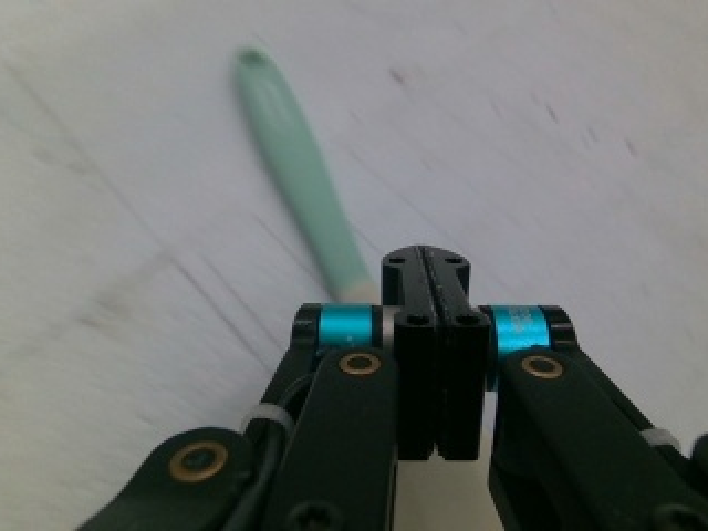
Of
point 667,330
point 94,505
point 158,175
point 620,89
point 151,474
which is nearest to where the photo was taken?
point 151,474

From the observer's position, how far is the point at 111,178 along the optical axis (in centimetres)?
15.6

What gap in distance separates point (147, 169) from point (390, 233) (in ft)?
0.27

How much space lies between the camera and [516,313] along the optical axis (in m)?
0.08

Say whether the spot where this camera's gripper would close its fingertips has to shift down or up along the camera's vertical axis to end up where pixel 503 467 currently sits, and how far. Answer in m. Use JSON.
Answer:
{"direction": "down", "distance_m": 0.023}

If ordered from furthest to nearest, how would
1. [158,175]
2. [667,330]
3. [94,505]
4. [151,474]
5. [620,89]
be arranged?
[620,89] > [158,175] > [667,330] > [94,505] > [151,474]

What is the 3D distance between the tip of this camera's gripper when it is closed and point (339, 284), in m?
0.03

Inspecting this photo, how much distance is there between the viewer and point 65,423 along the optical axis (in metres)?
0.12

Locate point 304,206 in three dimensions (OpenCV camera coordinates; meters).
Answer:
(-0.015, -0.018, 0.151)

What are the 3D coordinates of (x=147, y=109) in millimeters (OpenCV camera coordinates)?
(-73, -55, 172)

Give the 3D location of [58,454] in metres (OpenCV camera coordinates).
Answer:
(-0.069, 0.044, 0.115)

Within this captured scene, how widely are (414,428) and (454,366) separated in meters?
0.01

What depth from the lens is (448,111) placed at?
0.570ft

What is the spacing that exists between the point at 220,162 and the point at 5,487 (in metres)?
0.10

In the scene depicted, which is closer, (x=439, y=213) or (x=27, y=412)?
(x=27, y=412)

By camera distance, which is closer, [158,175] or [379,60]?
[158,175]

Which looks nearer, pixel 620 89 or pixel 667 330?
pixel 667 330

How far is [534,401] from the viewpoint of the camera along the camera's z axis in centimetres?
6.1

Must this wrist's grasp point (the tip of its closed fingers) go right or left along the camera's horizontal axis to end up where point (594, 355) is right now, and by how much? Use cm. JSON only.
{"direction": "right", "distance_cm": 5.1}

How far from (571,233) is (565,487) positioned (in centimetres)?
11.4

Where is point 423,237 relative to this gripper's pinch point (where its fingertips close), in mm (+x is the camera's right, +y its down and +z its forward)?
(7, -16, 34)

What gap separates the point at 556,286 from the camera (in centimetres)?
13.9

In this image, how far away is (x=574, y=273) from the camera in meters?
0.14

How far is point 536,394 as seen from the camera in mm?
62

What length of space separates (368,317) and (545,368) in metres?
0.03

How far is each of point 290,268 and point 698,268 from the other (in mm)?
124

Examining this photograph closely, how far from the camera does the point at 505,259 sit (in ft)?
0.47
